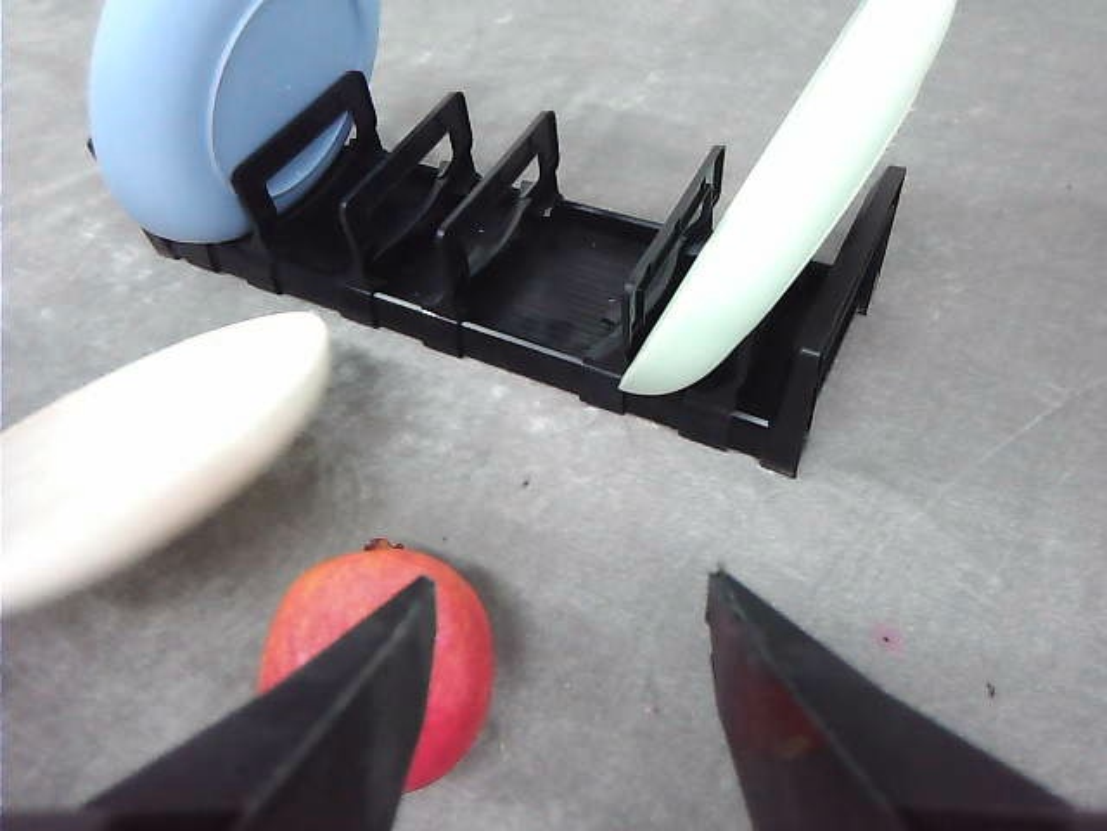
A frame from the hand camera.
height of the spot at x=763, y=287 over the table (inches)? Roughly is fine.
It's 5 inches up.
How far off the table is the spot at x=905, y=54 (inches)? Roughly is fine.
Its height is 7 inches.
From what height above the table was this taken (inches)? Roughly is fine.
The camera is at 12 inches.
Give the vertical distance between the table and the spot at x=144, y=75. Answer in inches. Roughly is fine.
It's 6 inches up.
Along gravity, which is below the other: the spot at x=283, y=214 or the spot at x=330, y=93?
The spot at x=283, y=214 is lower.
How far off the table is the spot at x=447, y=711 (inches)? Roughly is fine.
It's 2 inches up.
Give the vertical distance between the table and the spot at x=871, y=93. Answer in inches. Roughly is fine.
It's 7 inches up.
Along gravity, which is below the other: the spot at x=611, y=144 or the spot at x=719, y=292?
It's the spot at x=611, y=144.
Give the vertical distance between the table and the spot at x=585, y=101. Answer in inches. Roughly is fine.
It's 0 inches up.
